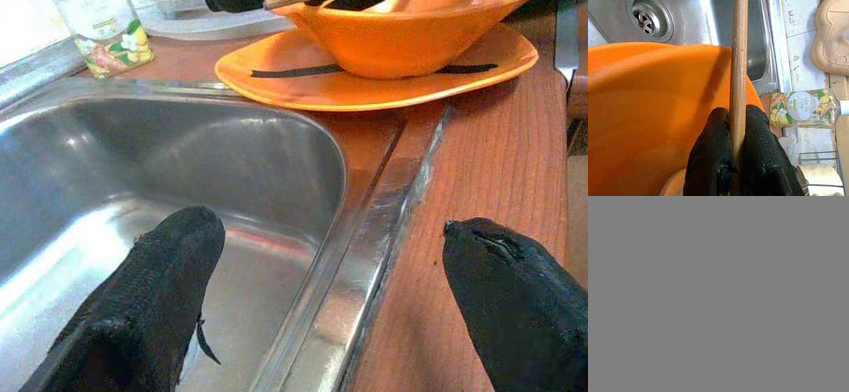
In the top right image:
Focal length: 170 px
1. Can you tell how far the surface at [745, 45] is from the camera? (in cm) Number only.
8.4
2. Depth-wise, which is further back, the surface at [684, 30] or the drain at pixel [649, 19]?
surface at [684, 30]
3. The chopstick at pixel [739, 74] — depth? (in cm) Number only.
7.9
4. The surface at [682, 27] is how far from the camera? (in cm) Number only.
38.9
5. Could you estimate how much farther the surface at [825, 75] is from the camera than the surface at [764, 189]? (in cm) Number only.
35.7
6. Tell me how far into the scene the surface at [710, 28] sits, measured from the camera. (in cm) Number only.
44.5
